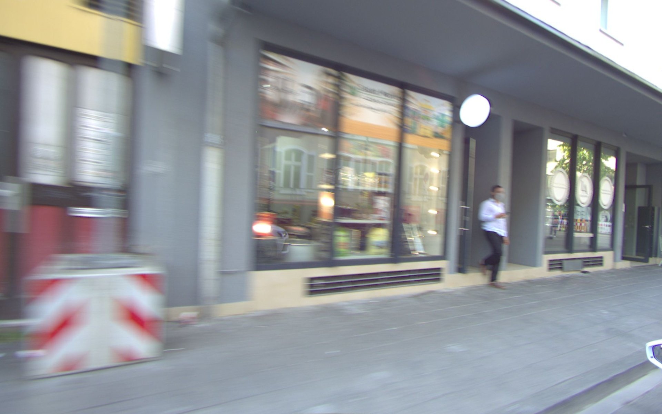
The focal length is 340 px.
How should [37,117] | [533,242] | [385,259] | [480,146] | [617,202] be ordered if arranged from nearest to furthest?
[37,117]
[385,259]
[480,146]
[533,242]
[617,202]

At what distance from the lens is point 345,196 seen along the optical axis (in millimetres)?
13169

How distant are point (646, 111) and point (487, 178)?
4.07 m

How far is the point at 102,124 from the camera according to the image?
10.6 ft

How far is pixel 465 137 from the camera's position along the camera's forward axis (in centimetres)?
711

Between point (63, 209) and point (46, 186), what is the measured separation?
259 millimetres

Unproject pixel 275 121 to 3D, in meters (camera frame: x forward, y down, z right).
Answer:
(4.23, -1.05, -0.72)

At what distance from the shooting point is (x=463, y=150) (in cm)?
620

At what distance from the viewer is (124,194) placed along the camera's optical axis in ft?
11.8

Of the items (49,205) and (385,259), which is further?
(385,259)

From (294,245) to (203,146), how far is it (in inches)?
66.4

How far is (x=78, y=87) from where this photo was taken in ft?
11.2

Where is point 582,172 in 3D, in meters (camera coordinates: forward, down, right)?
(9.84, -1.02, 7.21)

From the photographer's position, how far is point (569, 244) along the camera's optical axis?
812 cm

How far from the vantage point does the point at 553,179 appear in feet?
25.1

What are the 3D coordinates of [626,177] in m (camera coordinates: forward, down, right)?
(11.18, -1.01, 9.65)

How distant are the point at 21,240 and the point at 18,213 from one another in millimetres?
250

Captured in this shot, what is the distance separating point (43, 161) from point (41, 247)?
2.61 feet

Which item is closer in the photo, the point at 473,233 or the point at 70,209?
the point at 70,209

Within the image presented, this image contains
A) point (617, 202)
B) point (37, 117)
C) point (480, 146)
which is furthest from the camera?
point (617, 202)

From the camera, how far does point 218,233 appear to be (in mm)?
3900

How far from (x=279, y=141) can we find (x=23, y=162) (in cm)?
1082
